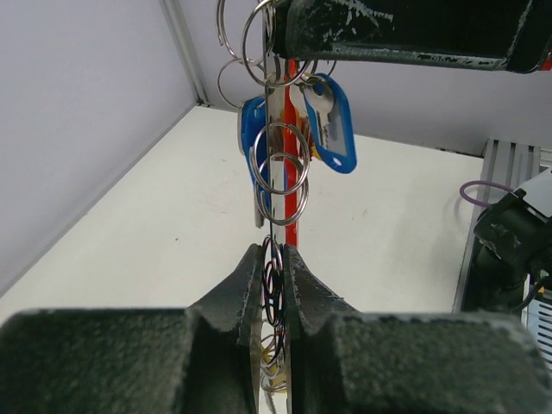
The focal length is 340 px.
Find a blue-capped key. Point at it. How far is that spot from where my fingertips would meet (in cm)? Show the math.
Where the fingertips would meet: at (276, 251), depth ≈ 14.9 cm
Blue-capped key: at (326, 103), depth ≈ 11.6 cm
Ahead = object depth - fingertip depth = 11.6 - 14.9 = -3.3 cm
Right of the fingertips ≈ 1.7 cm
Down from the fingertips ≈ -5.5 cm
Distance = √(ahead² + right² + down²) = √((-3.3)² + 1.7² + (-5.5)²) = 6.6 cm
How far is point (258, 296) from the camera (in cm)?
10.5
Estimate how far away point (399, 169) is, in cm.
65.4
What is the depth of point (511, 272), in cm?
44.1
